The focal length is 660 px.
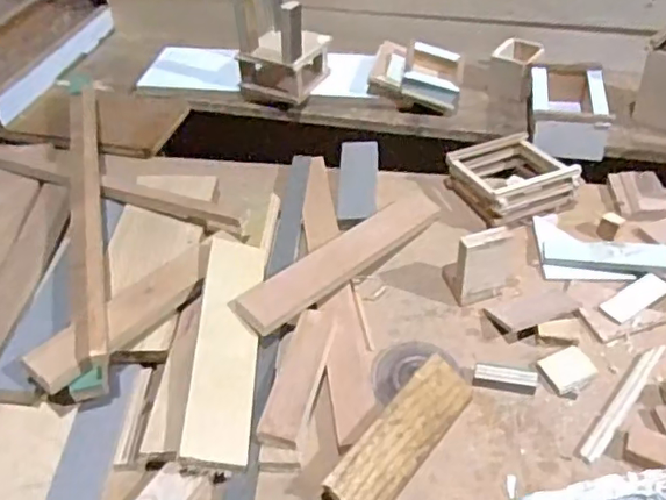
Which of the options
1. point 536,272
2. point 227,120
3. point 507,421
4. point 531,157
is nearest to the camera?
point 507,421

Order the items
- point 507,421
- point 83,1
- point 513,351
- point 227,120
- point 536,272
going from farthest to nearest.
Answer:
point 83,1 → point 227,120 → point 536,272 → point 513,351 → point 507,421

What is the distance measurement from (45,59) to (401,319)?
715 mm

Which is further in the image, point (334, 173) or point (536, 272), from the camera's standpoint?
point (334, 173)

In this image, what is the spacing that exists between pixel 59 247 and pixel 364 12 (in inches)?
21.69

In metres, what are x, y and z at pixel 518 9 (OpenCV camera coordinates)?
(0.279, -0.360, 0.970)

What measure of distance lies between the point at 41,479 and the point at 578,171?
2.079 ft

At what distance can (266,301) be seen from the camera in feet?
2.083

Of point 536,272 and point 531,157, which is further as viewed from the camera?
point 531,157

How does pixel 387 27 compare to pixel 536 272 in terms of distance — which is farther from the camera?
pixel 387 27

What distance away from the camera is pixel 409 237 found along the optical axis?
2.439 feet

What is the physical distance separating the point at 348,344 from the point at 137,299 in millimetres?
204

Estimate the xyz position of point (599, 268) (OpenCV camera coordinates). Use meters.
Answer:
(0.291, 0.020, 0.702)

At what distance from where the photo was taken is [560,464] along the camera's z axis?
55.3 centimetres

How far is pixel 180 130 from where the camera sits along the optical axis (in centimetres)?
95.8

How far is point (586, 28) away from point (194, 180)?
0.621 metres

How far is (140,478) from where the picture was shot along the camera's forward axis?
576 mm

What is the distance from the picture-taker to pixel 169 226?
765mm

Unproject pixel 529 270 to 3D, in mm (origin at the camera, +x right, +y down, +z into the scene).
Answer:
(219, 23, 720)

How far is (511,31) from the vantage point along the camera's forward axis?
3.244ft

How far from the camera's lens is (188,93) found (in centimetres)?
99.2

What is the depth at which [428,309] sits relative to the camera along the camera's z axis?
69.0 centimetres

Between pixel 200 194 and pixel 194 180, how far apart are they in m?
0.030
